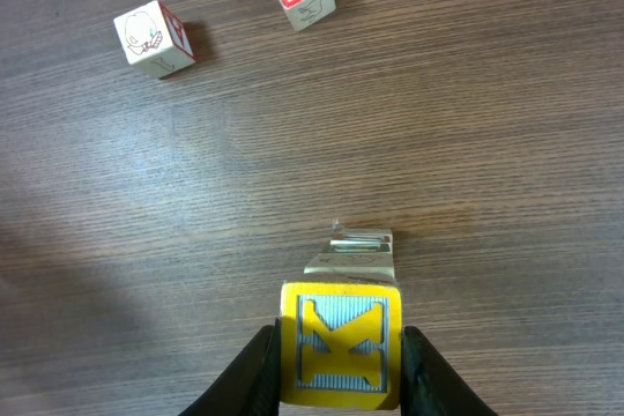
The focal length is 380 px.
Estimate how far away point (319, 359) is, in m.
0.09
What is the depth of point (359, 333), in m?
0.09
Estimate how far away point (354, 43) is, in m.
0.24
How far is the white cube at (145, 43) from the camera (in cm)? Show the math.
Actual span ≈ 3.7 cm
Edge pixels: (125, 51), (182, 29)
Span in pixels = √((182 - 125)² + (51 - 29)²) = 61 px
Distance = focal length × actual span / span in pixels = 380 × 3.7 / 61 = 23.0 cm
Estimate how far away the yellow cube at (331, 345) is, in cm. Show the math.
Actual span ≈ 2.8 cm
Edge pixels: (282, 344), (400, 347)
Span in pixels = √((400 - 282)² + (347 - 344)²) = 118 px
Distance = focal length × actual span / span in pixels = 380 × 2.8 / 118 = 9.0 cm
